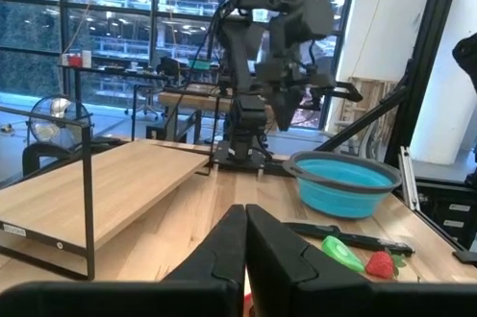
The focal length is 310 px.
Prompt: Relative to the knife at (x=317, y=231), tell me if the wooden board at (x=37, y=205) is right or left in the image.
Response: left

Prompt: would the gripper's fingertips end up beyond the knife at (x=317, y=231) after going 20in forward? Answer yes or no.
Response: yes

